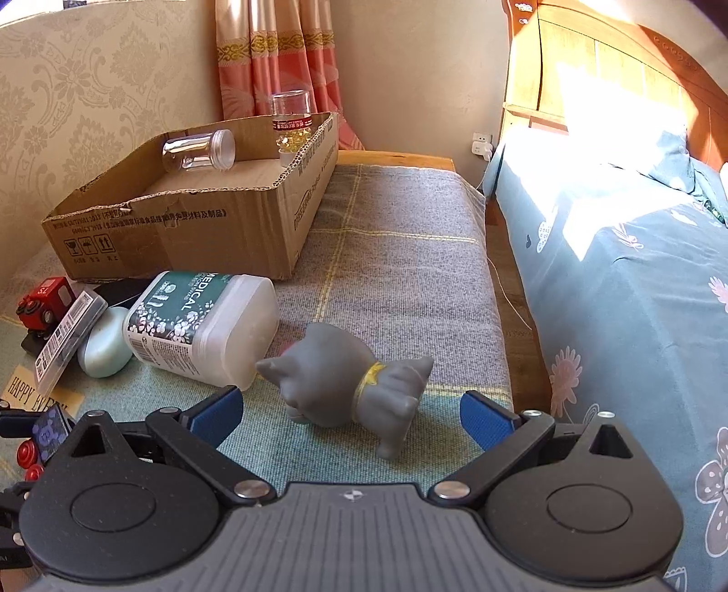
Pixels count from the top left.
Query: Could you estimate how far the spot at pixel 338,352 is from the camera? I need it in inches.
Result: Depth: 6.0 in.
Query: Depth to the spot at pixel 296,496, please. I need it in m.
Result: About 0.055 m.
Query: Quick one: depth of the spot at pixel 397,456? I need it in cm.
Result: The spot at pixel 397,456 sits about 15.7 cm away.
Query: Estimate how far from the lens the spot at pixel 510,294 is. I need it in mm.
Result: I'd say 1021 mm.
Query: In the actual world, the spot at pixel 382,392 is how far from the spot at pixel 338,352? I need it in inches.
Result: approx 1.1 in
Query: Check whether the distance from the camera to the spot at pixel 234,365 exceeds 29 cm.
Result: Nope
